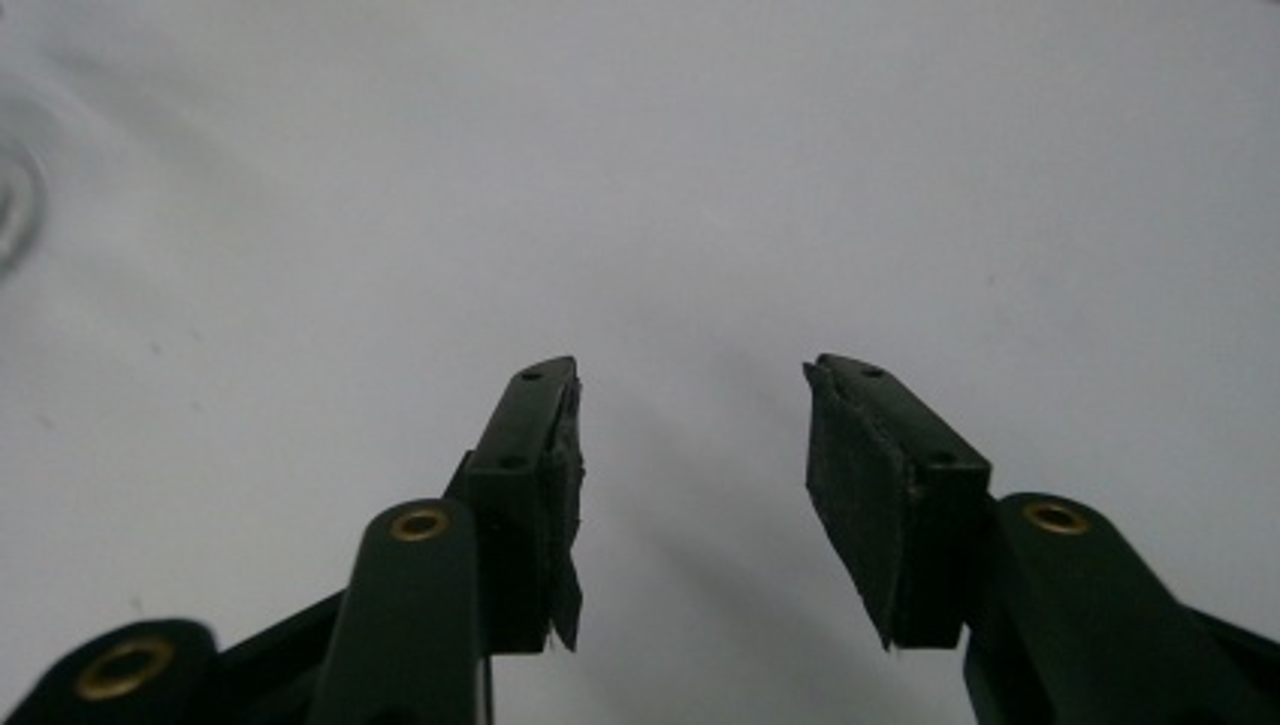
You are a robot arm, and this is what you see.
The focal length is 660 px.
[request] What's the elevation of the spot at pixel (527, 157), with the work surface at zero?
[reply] Roughly 0.0 inches
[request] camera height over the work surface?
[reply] Roughly 5.6 inches
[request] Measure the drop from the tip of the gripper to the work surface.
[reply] Roughly 1.6 inches
